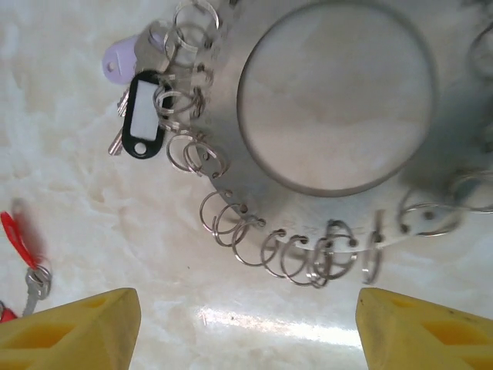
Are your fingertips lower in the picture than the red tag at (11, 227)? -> Yes.
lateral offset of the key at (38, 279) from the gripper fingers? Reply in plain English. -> The lateral move that lines the hand up with the key at (38, 279) is 0.158 m to the left.
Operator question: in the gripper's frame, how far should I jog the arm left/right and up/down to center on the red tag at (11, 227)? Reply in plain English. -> The alignment correction needed for the red tag at (11, 227) in the tool frame is 0.170 m to the left and 0.047 m down.
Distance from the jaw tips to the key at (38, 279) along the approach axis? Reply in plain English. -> The fingertips would draw level with the key at (38, 279) after a forward move of 0.107 m.
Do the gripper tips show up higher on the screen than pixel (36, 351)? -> Yes.
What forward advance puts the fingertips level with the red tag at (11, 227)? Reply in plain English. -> For the fingertips to be even with the red tag at (11, 227), the arm must advance 0.114 m.
